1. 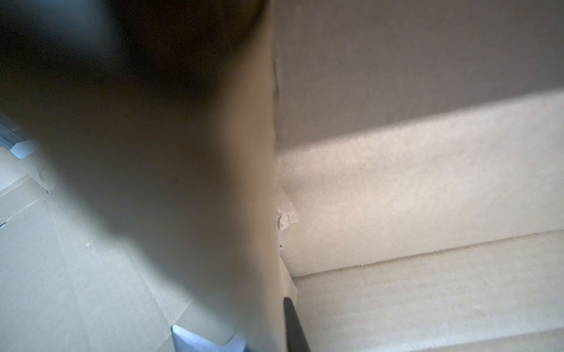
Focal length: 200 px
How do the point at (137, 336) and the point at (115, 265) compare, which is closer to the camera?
It's the point at (137, 336).
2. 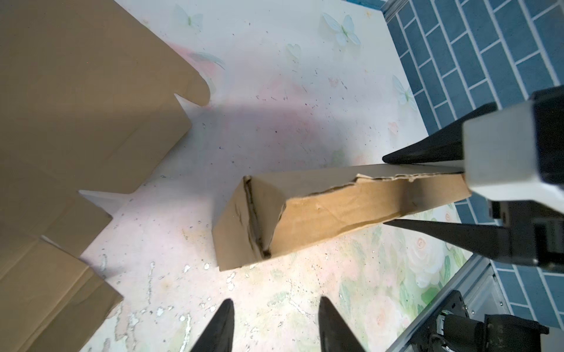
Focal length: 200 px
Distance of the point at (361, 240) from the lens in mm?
Depth: 374 mm.
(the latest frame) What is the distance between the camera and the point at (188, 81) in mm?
The camera is 286 mm from the point at (188, 81).
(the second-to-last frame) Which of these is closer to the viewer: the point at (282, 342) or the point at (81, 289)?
The point at (282, 342) is closer to the camera.
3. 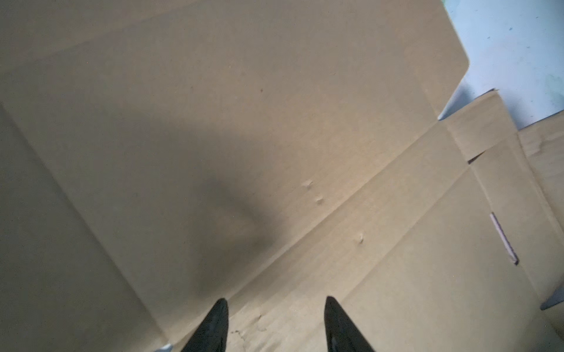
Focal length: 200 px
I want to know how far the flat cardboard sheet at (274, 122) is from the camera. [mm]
Close to 142 mm.
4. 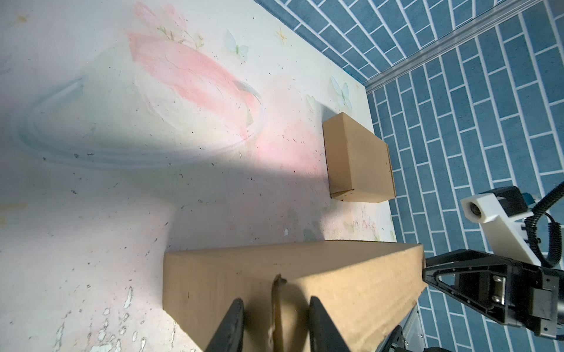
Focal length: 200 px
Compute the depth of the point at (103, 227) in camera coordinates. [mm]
Depth: 174 mm.
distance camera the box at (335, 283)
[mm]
That's 114 mm.
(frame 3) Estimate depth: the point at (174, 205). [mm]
Estimated at 120 mm.
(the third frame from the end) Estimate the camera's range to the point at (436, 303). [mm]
I'd estimate 430 mm.
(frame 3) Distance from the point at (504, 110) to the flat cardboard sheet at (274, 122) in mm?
Roughly 265 mm in a straight line.
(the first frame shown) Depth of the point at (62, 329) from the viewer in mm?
It's roughly 169 mm from the lens.
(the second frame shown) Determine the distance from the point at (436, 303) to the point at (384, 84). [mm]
Best guess: 505 mm.
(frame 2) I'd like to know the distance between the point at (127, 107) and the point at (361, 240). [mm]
Estimated: 416 mm.
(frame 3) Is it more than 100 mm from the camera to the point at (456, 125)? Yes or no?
Yes
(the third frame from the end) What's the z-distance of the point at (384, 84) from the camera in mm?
Approximately 522 mm.
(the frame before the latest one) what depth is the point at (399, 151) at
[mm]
The camera is 171 mm from the point at (399, 151).
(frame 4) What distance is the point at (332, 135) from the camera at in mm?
Estimated at 445 mm.
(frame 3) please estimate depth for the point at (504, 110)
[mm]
Around 216 mm.
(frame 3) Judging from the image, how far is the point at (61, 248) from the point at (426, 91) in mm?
Straight line: 293 mm.
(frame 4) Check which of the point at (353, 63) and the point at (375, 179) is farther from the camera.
That's the point at (353, 63).
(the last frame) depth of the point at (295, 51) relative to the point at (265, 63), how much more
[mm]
The point at (295, 51) is 79 mm farther back.
